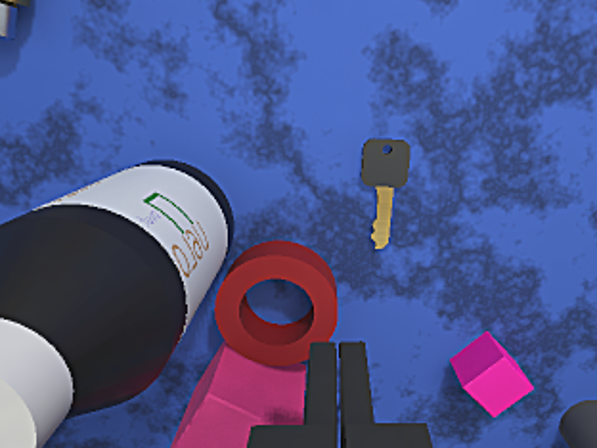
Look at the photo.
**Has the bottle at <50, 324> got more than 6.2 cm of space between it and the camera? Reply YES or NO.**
YES

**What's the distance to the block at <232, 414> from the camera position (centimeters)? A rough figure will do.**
17 cm

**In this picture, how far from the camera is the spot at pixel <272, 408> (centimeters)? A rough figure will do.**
18 cm

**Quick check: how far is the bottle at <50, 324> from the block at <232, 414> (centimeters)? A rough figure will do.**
9 cm

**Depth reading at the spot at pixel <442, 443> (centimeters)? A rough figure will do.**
23 cm

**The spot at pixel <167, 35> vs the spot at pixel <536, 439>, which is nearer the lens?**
The spot at pixel <167, 35>

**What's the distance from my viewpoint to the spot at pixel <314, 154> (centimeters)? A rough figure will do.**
19 cm

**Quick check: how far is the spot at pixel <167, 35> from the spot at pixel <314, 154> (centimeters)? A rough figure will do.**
7 cm

